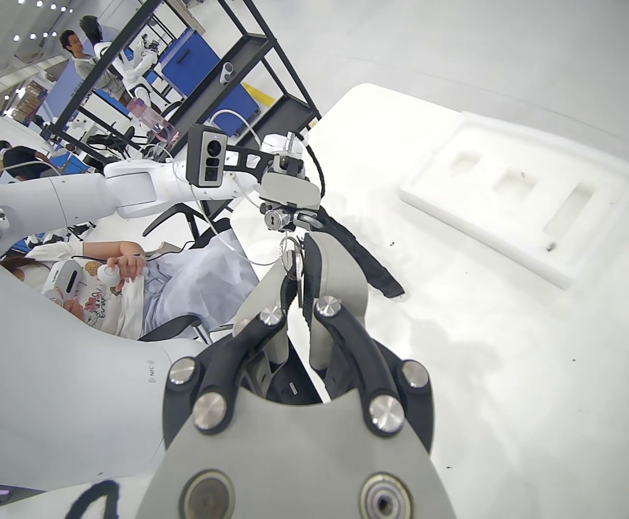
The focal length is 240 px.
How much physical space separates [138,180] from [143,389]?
0.345 meters

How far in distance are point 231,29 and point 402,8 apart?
2938 millimetres

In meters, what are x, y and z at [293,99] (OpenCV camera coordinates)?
(-0.069, -0.844, 1.266)

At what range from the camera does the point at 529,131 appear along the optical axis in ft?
1.189

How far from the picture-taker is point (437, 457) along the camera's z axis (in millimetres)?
311

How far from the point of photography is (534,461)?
0.254m

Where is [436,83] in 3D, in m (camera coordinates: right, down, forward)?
(0.758, -0.971, 1.269)

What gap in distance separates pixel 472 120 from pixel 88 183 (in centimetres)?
71.2

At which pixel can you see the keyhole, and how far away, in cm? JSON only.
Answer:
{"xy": [272, 221], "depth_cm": 20.6}

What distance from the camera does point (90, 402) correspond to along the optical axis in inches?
10.59

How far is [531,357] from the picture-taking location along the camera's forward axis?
0.298 metres

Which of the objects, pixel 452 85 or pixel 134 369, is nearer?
pixel 134 369

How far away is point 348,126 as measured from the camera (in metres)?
0.662

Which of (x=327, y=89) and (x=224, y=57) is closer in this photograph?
(x=224, y=57)

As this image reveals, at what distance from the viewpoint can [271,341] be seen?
3.12 inches

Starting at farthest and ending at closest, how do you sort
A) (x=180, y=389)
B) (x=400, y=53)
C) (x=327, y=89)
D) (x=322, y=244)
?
1. (x=327, y=89)
2. (x=400, y=53)
3. (x=322, y=244)
4. (x=180, y=389)

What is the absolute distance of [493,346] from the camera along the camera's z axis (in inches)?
12.86

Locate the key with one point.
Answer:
(292, 255)

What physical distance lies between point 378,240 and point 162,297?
71.8 cm
